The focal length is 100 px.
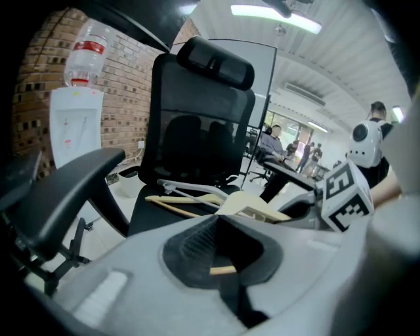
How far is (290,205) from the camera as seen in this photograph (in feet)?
0.609

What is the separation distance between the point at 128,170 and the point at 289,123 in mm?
5903

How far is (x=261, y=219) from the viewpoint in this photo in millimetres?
188

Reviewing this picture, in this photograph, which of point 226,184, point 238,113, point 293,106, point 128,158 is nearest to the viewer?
point 238,113

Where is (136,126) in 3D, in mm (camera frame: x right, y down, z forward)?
(-853, -450, 876)

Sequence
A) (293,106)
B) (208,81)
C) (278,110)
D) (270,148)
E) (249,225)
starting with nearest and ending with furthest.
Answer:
(249,225) → (208,81) → (270,148) → (293,106) → (278,110)

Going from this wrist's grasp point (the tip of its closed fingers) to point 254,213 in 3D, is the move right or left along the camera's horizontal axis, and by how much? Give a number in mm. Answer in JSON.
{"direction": "right", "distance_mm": 79}

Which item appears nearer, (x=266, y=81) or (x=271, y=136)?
(x=266, y=81)

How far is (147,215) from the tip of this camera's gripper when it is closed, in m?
0.234

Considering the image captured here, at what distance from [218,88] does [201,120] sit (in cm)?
16.5

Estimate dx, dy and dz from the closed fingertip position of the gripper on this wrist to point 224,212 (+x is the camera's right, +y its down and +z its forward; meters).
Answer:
(0.012, 0.029, 0.060)

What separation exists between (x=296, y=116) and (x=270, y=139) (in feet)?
13.397

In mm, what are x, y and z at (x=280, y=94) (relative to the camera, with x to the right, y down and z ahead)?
(2199, -2414, 2475)

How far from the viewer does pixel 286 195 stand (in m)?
2.040

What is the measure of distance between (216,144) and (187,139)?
12.9 centimetres

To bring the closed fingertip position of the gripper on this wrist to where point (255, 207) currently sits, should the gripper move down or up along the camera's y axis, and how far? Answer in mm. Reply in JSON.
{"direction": "down", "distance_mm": 31}

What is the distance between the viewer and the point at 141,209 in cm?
23.1

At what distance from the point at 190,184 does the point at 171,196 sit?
105 millimetres

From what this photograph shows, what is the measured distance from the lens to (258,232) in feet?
0.212

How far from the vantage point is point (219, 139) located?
425mm

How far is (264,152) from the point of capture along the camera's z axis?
1.566 metres

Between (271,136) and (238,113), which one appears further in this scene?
(271,136)

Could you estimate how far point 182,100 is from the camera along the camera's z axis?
31.5cm

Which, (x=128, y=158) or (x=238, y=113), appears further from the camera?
(x=128, y=158)

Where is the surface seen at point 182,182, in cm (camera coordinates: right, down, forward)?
(-13.1, 6.6, 40.4)

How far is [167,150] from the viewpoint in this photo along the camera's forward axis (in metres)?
0.342

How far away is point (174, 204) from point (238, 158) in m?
0.370
